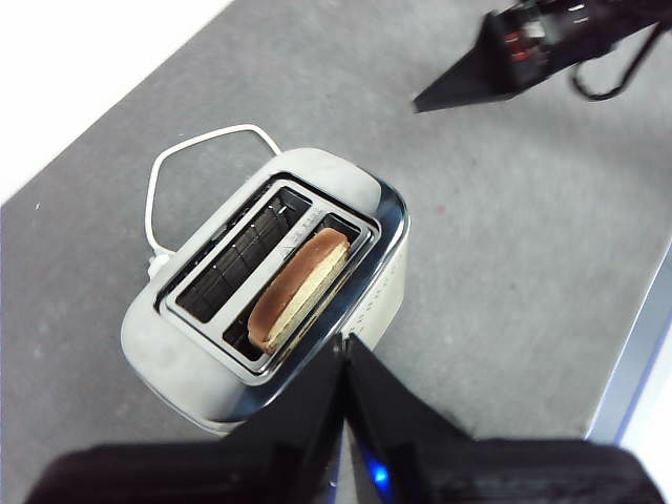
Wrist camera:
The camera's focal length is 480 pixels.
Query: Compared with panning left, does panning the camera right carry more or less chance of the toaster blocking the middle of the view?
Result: less
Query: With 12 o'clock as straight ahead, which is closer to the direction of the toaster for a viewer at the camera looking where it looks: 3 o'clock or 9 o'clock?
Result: 9 o'clock
